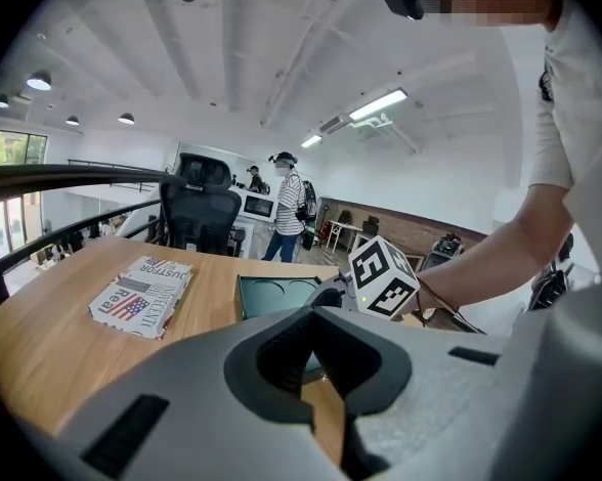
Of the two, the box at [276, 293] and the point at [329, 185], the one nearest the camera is the box at [276, 293].
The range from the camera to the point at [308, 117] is 3.56m.
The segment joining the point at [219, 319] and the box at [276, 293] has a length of 0.15m.
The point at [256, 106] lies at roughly 3.66m from the camera.
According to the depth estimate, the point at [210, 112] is 3.85m from the camera.
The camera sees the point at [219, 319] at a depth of 0.31m.
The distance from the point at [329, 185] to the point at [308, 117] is 2.44m.
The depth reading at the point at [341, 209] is 4.75m.
